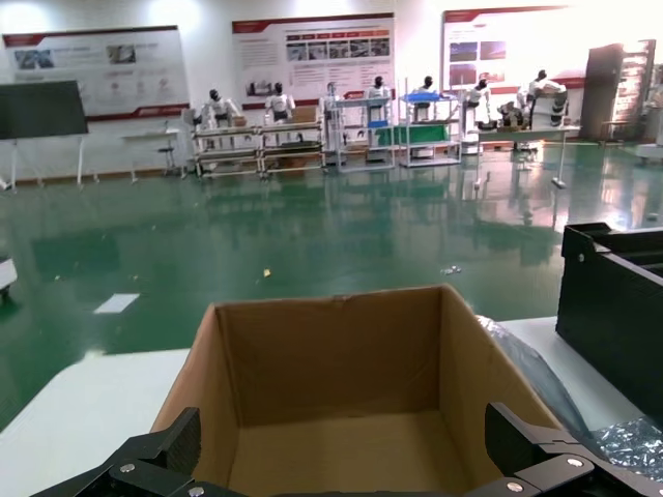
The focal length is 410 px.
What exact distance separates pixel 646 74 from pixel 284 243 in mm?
5687

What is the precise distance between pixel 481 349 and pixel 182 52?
7177 millimetres

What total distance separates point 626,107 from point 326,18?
467.5 centimetres

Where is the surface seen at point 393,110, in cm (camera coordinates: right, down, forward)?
(103.0, -218.4, 649.8)

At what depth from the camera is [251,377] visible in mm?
431

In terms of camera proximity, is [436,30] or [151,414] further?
[436,30]

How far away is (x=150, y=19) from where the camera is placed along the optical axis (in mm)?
6142

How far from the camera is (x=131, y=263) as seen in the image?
3230 mm

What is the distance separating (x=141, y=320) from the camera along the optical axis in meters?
2.39

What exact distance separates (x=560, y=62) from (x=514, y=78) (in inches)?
28.89

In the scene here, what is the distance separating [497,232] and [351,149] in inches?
146.71

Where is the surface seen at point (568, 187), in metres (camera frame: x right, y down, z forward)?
(2.644, -0.649, 4.453)

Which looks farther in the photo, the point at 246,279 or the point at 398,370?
the point at 246,279

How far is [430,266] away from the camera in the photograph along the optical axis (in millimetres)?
2748

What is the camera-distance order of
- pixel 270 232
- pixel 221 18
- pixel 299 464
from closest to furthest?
pixel 299 464
pixel 270 232
pixel 221 18

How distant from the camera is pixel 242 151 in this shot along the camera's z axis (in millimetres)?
6346

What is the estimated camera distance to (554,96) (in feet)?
13.30

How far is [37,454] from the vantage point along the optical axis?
443 mm

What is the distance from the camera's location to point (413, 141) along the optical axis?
603.6 cm

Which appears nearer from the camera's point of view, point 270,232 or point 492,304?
point 492,304

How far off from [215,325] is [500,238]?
3.10m

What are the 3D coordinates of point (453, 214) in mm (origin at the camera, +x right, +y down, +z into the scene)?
(1165, -298, 3806)

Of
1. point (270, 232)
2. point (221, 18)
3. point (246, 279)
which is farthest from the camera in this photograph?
point (221, 18)
